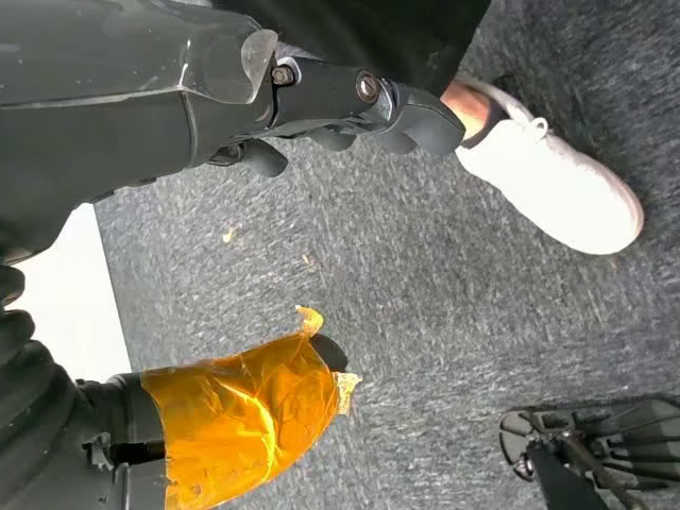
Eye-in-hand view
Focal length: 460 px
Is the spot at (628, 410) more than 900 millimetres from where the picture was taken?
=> Nope
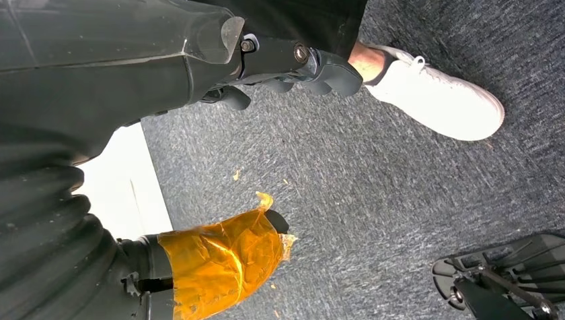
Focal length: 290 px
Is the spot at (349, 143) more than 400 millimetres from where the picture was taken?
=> Yep
